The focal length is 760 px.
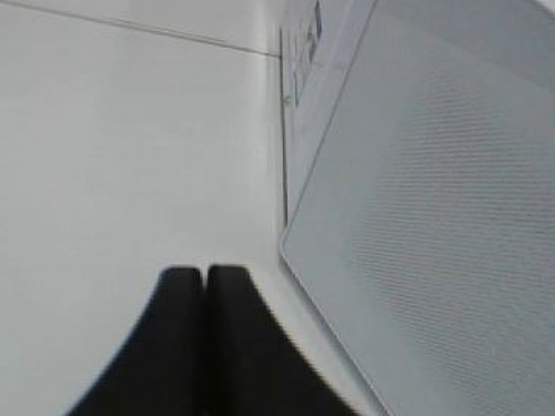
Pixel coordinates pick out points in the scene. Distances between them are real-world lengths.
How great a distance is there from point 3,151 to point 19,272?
103 mm

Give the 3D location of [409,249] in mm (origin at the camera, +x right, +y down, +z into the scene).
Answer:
(63, 19, 381)

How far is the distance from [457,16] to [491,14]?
0.057 feet

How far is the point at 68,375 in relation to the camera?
15.73 inches

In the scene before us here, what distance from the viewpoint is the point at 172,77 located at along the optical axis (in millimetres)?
594

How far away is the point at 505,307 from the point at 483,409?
55 millimetres

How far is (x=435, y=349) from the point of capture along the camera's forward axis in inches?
15.06

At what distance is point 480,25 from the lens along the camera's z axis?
0.311m

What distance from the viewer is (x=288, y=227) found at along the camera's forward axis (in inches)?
18.52

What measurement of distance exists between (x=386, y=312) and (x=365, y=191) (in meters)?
0.064

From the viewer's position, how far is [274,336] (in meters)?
0.097

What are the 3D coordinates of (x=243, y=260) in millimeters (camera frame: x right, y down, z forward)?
(-22, 33, 485)

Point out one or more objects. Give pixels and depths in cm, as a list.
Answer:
- perforated door panel (511, 266): 32.9 cm

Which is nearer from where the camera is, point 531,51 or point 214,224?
point 531,51

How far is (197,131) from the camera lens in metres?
0.557

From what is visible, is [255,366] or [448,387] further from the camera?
[448,387]

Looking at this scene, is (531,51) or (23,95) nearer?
(531,51)

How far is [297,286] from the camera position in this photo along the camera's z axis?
48.3cm
